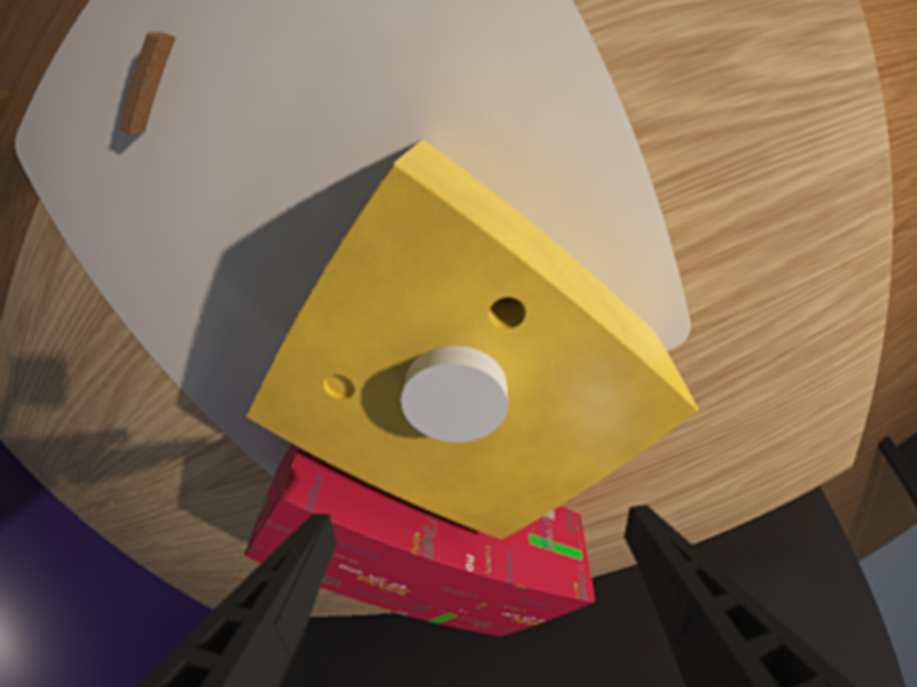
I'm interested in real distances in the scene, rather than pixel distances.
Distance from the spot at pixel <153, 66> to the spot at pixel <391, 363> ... 19 cm
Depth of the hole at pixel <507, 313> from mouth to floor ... 2 cm
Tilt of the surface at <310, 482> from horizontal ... 90 deg
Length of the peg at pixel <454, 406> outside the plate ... 1 cm
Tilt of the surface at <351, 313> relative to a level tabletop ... 0 deg
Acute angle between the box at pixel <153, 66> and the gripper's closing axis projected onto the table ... 55 deg
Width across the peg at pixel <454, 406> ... 4 cm
